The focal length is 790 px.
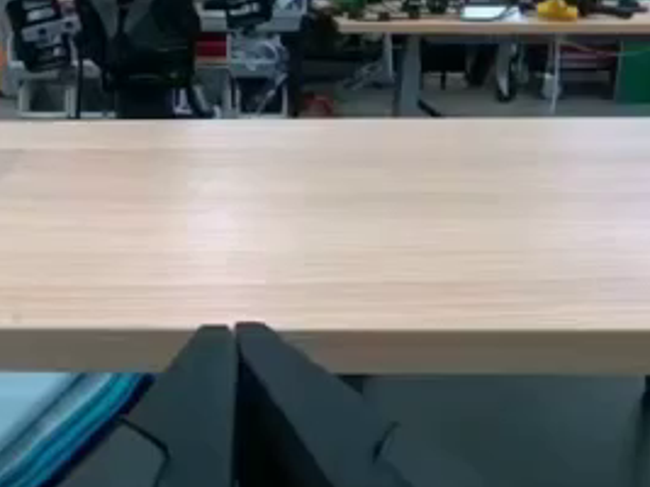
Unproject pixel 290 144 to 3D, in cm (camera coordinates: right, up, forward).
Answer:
(-1.6, 4.2, 34.1)

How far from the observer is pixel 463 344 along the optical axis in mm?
205

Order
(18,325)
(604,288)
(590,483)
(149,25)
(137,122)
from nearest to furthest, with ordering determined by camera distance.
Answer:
1. (18,325)
2. (604,288)
3. (137,122)
4. (590,483)
5. (149,25)

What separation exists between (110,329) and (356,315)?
0.202 ft

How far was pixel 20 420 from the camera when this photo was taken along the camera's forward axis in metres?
0.370

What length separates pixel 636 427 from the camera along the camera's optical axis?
0.454 m

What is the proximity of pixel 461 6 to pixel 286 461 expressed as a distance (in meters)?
2.615

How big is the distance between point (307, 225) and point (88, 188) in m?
0.083

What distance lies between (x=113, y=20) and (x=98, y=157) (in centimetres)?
26.4

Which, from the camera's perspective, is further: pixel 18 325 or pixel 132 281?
pixel 132 281

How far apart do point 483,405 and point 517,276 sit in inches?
9.17

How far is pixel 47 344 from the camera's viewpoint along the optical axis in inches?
7.38

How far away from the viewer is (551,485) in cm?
40.0

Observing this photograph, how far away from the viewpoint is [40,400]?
38.5 cm

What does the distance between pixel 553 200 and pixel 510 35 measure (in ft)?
7.003

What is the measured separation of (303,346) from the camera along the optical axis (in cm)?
19.8

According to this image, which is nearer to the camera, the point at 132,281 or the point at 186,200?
the point at 132,281

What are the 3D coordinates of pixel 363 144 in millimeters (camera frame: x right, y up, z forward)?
(15, 43, 348)

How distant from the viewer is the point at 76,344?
0.188 m

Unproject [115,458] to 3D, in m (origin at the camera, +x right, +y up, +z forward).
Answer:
(-0.018, -0.018, 0.065)

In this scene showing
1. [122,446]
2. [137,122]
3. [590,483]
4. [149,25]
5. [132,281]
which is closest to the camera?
[122,446]

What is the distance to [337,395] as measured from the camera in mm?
83

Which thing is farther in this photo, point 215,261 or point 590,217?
point 590,217
